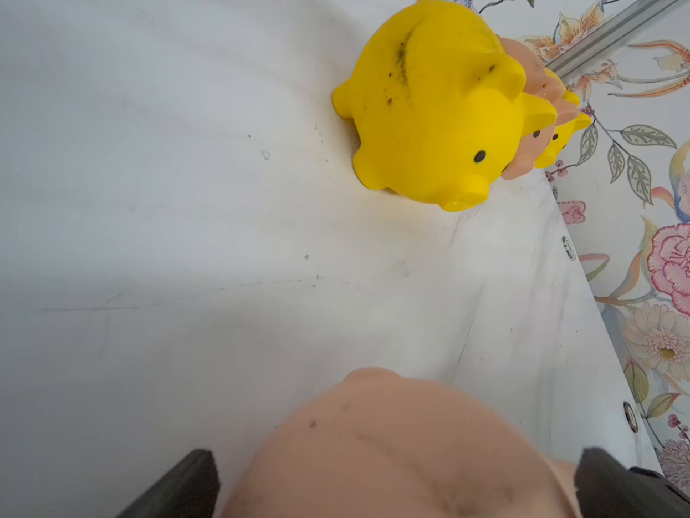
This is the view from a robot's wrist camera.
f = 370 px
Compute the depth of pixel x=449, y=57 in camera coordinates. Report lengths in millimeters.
Depth: 184 mm.
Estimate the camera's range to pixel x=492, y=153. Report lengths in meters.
The camera is 0.198 m from pixel x=492, y=153.
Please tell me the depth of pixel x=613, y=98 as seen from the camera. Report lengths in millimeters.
630 mm, roughly.
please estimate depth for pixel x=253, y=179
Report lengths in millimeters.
It's 182 mm away.
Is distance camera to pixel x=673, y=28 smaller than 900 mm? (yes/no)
yes
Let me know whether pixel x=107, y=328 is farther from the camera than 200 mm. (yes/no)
no
